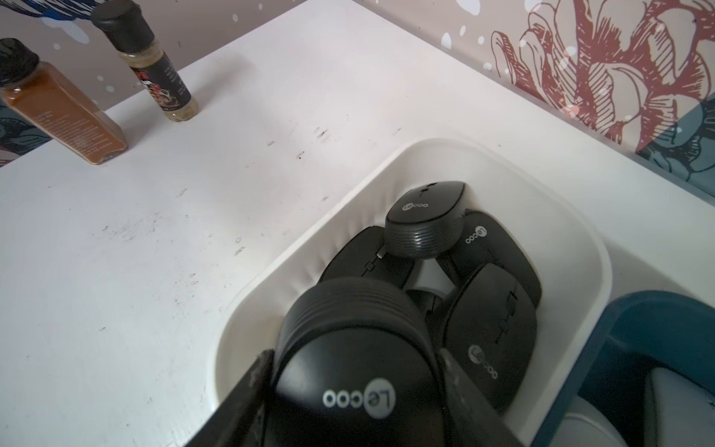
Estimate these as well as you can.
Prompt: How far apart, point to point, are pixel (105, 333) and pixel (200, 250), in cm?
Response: 9.5 centimeters

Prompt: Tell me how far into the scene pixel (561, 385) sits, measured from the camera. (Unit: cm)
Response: 13.2 centimeters

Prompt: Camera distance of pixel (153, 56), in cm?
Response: 25.6 centimeters

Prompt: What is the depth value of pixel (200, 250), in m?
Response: 0.243 meters

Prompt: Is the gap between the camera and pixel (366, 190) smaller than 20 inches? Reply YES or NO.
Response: YES

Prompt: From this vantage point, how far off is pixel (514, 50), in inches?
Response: 13.1 inches

